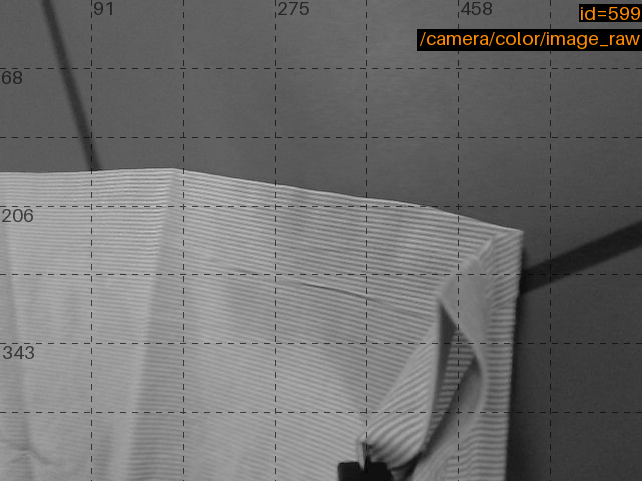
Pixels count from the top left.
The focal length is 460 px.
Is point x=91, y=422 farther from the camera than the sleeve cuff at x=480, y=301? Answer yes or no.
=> Yes
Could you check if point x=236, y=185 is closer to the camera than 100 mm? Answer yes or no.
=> No
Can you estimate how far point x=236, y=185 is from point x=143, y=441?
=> 157 mm
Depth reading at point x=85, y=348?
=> 289 mm
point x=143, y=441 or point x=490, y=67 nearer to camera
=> Point x=490, y=67
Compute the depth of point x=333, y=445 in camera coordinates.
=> 233 mm
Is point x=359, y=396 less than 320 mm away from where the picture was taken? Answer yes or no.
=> Yes
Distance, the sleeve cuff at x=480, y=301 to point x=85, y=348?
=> 237 mm
